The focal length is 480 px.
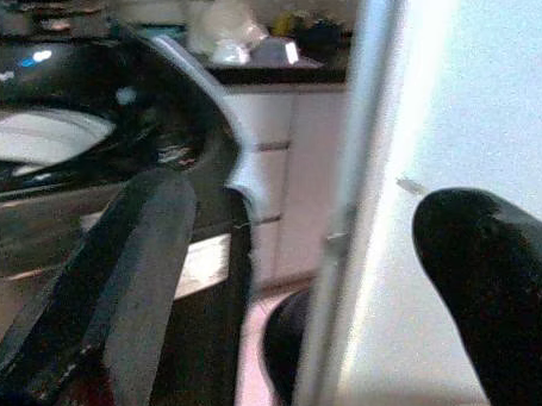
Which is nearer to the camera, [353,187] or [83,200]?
[83,200]

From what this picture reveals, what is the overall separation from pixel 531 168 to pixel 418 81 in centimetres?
8.8

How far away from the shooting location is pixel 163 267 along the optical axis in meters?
0.082

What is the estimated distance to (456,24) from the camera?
277 millimetres

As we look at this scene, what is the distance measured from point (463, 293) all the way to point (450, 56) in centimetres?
23.4

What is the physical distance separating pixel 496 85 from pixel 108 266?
256mm

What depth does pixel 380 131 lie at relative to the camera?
1.074 ft

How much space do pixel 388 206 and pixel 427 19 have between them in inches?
5.03

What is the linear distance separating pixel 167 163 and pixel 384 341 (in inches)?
8.43

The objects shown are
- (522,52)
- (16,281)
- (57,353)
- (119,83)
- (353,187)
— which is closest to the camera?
(57,353)

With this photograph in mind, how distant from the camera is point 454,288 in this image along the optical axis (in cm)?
9.1

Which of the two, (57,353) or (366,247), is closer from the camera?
(57,353)

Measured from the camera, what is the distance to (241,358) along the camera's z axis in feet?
1.585

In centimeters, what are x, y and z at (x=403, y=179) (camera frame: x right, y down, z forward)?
(9.0, -1.6, 33.1)

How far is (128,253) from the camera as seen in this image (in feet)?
0.232

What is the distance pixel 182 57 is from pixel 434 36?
259 millimetres

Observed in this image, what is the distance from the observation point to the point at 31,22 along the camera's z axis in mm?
576

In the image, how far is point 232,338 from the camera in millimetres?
454

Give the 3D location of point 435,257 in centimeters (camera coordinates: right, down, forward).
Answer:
(3.3, 1.1, 9.9)

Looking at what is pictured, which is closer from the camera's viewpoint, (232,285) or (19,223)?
(19,223)

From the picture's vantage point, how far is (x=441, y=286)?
0.097 m

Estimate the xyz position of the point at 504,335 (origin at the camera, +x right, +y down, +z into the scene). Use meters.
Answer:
(0.036, 0.020, 0.075)

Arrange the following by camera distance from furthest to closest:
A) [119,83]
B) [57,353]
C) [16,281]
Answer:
[119,83] > [16,281] > [57,353]
